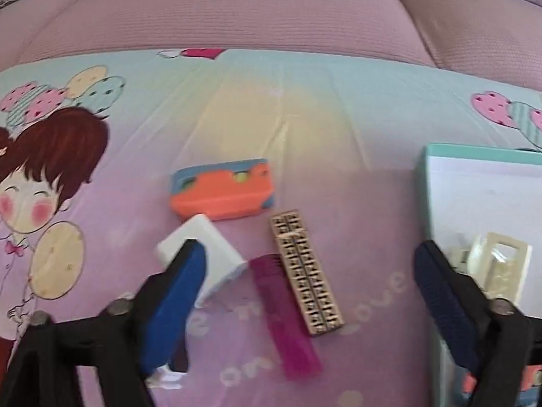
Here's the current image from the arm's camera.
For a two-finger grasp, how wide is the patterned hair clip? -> 2.0 centimeters
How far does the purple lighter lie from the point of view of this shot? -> 16.4 centimeters
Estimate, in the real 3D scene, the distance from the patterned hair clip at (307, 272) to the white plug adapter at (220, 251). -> 5.2 centimeters
